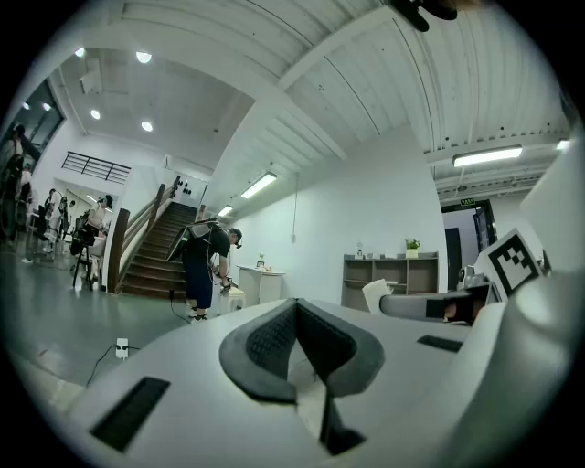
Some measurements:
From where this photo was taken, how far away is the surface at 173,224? 332 centimetres.
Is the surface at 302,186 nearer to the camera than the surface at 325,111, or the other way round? The surface at 325,111.
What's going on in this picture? A fisheye view over a gripper with dark jaws shows a large white-walled room where someone in dark clothes leans forward near a staircase, with other people or figures at the far left and a low shelf unit against the wall.
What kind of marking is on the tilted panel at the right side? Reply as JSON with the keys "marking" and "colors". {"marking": "square fiducial marker", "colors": ["black", "white"]}
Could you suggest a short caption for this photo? Gripper's view of a bright workspace
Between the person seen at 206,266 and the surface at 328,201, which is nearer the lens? The person seen at 206,266.
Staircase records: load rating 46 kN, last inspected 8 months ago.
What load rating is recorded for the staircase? The staircase's load rating is recorded as 46 kN.
